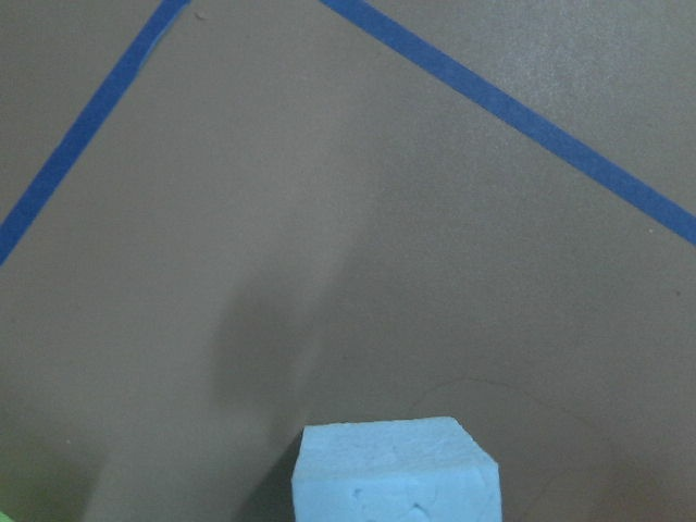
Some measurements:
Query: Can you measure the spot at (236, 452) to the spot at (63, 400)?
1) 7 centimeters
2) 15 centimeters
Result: 1) 7 centimeters
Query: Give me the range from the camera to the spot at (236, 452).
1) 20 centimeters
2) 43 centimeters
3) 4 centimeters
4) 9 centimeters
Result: 1) 20 centimeters
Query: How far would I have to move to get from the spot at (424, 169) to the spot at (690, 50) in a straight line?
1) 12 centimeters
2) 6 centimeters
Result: 1) 12 centimeters
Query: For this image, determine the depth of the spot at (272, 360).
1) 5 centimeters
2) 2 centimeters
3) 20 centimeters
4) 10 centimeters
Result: 3) 20 centimeters
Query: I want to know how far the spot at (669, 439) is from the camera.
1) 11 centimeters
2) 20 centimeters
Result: 2) 20 centimeters
